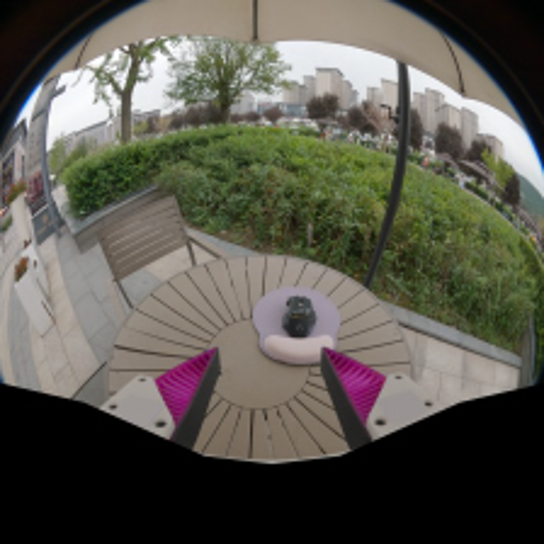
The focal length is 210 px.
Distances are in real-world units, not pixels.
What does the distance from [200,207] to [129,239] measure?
62.03 inches

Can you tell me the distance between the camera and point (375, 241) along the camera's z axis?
5.144ft

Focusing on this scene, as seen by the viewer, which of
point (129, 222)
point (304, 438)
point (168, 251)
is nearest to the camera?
point (304, 438)

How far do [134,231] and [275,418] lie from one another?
1028mm

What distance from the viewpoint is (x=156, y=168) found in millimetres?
2867

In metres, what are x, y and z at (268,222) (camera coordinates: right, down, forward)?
(-0.039, -0.485, 2.067)

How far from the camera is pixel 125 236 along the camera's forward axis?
0.88 m

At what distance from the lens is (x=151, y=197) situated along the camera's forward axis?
278.2cm

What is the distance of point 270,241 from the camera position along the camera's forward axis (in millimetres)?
2118

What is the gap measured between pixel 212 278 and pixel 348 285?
0.44 meters

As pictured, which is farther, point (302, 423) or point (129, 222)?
point (129, 222)

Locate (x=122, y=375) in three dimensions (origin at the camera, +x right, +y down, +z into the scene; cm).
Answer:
(-37.5, 26.1, 38.0)

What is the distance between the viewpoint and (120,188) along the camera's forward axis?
245.6 centimetres

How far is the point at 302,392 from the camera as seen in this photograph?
0.40 meters

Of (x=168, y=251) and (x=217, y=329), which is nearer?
(x=217, y=329)

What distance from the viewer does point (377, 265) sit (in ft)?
3.37

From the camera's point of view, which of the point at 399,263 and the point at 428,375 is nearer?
the point at 428,375

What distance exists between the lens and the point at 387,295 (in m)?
1.66

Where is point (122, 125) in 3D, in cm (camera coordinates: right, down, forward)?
(-315.9, -308.3, 270.0)

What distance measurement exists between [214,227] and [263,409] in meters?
2.23

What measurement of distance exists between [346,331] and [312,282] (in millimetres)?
200

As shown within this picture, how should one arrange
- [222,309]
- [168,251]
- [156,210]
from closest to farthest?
1. [222,309]
2. [156,210]
3. [168,251]

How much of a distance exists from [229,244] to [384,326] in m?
1.85
